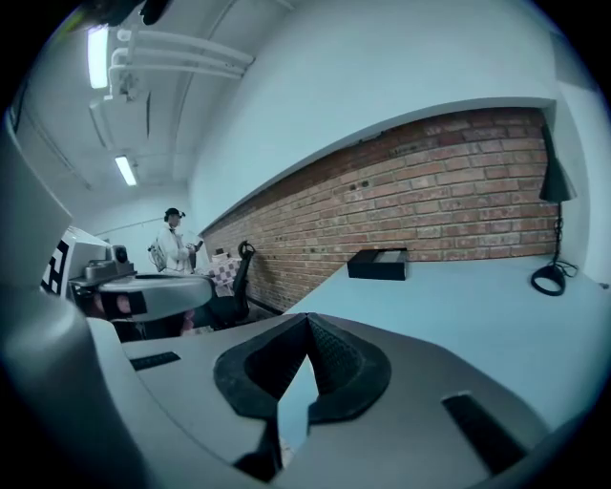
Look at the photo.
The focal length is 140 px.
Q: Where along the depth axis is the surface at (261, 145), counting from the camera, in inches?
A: About 37.6 inches.
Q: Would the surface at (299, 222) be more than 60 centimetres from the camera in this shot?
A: Yes.
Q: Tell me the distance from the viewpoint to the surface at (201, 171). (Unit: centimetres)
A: About 208.5 centimetres.
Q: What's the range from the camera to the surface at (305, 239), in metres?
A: About 1.086 metres.
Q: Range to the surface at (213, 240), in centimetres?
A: About 286.0 centimetres.
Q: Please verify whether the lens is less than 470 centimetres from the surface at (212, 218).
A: Yes.
